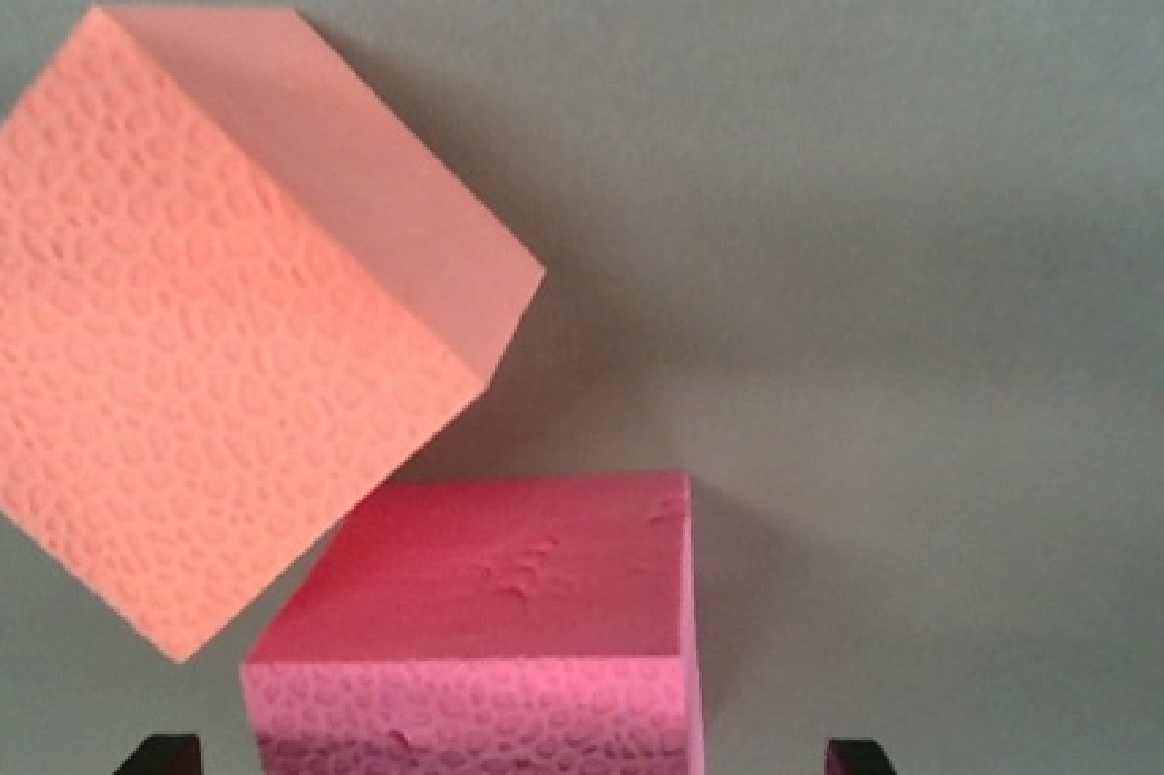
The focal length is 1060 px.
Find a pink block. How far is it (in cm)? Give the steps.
Location: (471, 694)
Edge pixels: (262, 755), (700, 737)
Size in pixels = √((700 − 262)² + (755 − 737)²) = 438 px
Physical size ≈ 5.8 cm
Depth = focal length × physical size / size in pixels = 1060 × 5.8 / 438 = 14.0 cm
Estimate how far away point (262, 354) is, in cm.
12.1
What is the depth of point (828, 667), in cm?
20.1
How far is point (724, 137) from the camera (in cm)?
17.0
